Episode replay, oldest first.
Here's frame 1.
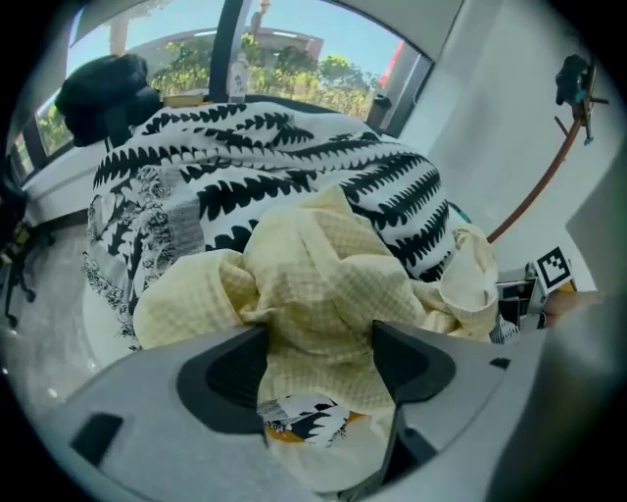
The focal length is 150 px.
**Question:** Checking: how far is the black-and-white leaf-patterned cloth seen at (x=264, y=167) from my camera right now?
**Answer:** About 21.0 cm.

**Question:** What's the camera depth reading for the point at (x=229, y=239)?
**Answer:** Roughly 12.4 cm from the viewpoint.

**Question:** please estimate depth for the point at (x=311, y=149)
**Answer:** The camera is 24.4 cm from the point at (x=311, y=149).

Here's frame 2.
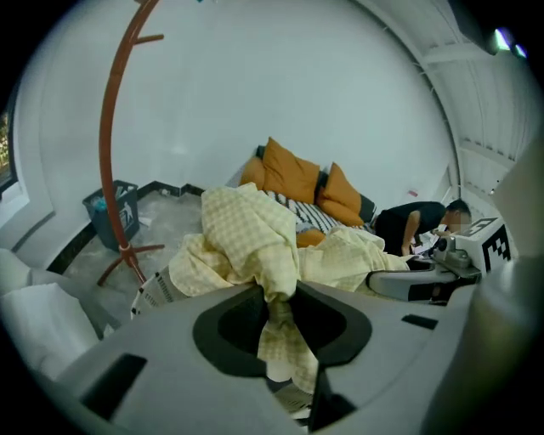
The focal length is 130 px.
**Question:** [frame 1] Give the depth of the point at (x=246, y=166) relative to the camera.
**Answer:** Maybe 19.8 cm.

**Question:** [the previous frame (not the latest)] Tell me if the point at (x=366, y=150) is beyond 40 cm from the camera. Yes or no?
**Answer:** no

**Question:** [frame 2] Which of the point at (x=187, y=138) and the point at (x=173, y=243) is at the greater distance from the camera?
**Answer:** The more distant is the point at (x=187, y=138).

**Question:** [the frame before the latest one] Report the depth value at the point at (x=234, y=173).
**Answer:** 15.4 cm from the camera.

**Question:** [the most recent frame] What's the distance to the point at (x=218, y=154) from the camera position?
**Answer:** Approximately 93.5 cm.

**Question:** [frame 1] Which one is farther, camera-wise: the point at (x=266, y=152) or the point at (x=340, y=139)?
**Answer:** I'd go with the point at (x=340, y=139).

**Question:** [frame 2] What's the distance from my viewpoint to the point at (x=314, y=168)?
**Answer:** Maybe 96.3 cm.

